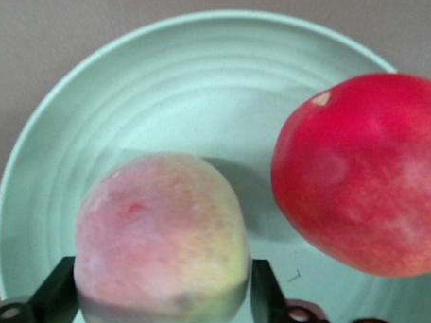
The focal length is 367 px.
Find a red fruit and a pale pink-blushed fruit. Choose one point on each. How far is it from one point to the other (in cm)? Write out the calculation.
Red fruit: pixel (383, 176), depth ≈ 11.3 cm
Pale pink-blushed fruit: pixel (161, 252), depth ≈ 11.7 cm
Difference across the image ≈ 7.3 cm
Depth difference = 11.7 - 11.3 = 0.4 cm
Total distance = √(difference across the image² + depth difference²) = √(7.3² + 0.4²) = 7.3 cm
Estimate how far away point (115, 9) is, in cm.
19.0
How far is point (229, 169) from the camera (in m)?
0.19
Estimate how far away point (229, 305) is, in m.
0.13
